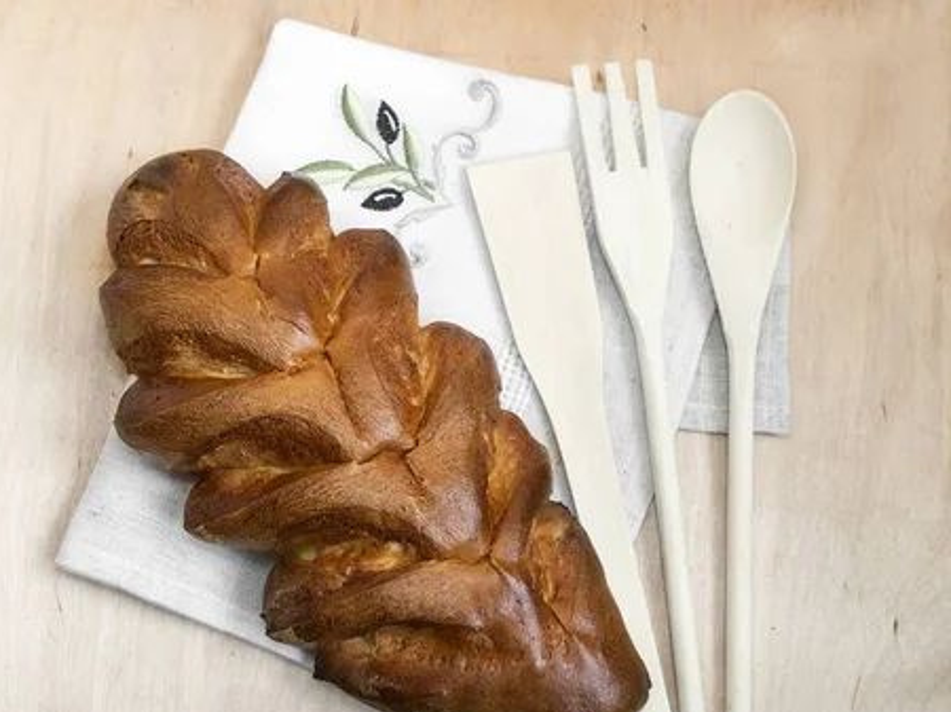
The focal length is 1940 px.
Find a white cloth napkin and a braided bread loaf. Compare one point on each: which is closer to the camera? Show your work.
White cloth napkin: pixel (432, 212), depth ≈ 86.2 cm
Braided bread loaf: pixel (360, 459), depth ≈ 76.2 cm
Comparison: 76.2 < 86.2
Answer: braided bread loaf
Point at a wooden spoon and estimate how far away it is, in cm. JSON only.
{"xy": [742, 288], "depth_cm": 84.9}
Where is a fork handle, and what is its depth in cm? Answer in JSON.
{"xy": [673, 539], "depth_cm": 83.0}
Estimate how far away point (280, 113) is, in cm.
86.9
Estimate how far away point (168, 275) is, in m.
0.790
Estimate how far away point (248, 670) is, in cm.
84.2
